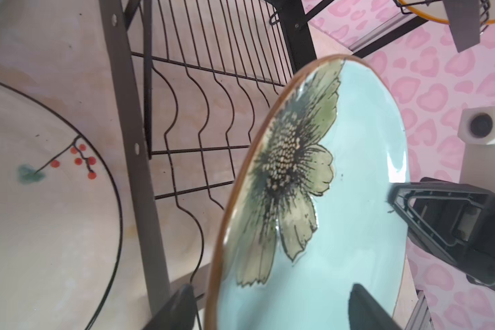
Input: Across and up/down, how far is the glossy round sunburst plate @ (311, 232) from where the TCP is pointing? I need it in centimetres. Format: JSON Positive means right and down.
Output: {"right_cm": 2.4, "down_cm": -0.1}
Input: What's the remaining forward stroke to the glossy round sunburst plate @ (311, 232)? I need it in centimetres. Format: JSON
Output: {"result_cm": 3.6}
